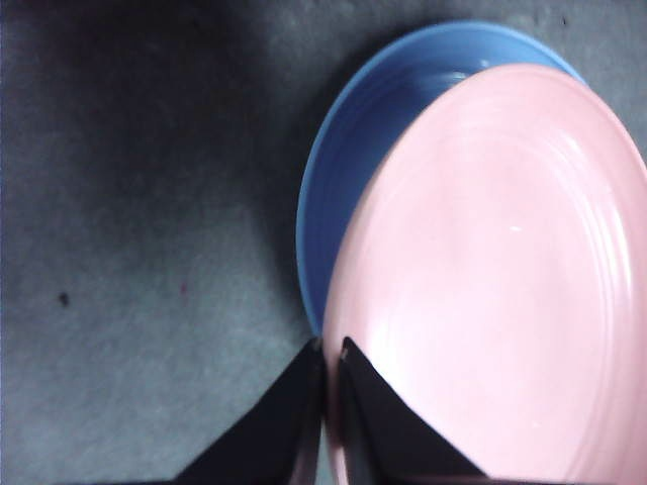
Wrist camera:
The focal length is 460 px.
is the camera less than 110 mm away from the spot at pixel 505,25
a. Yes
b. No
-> b
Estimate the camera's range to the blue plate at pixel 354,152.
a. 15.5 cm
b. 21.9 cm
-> b
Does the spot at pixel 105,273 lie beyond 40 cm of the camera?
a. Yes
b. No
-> b
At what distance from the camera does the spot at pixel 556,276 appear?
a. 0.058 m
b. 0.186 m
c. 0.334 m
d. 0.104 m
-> b
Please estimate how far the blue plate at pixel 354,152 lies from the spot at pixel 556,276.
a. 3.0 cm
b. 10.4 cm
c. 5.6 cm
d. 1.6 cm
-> b
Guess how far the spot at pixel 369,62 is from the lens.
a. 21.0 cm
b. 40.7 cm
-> a
